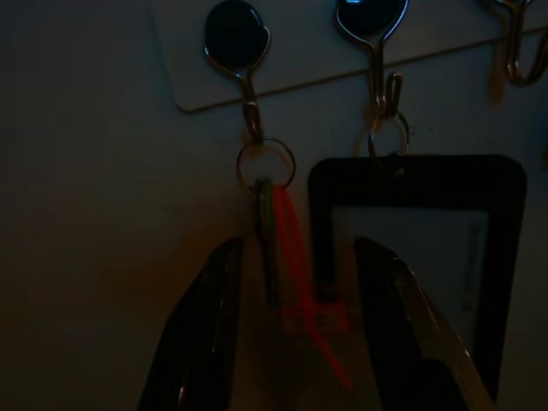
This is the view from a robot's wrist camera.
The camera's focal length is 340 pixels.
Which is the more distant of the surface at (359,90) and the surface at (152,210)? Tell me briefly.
The more distant is the surface at (152,210).
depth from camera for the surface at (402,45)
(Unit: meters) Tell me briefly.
Its depth is about 0.112 m.
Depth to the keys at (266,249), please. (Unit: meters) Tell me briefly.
Approximately 0.128 m.
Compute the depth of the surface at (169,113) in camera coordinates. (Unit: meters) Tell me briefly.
I'd estimate 0.128 m.
